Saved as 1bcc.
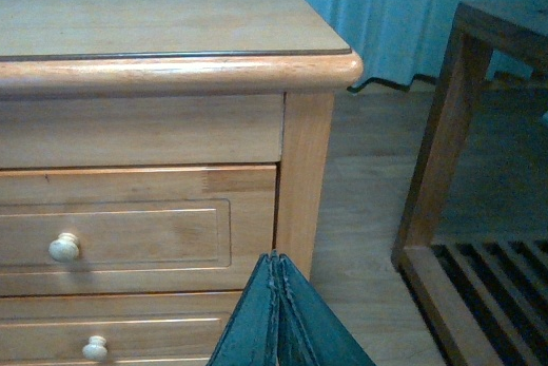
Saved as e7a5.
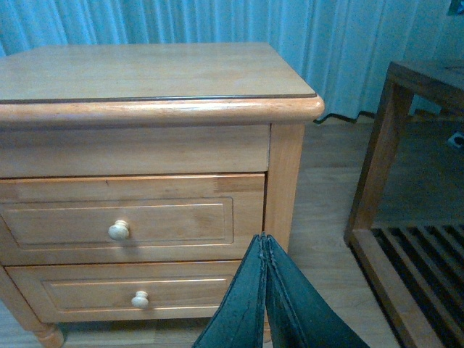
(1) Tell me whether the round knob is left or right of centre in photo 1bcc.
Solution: Left.
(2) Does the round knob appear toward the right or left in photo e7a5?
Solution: Left.
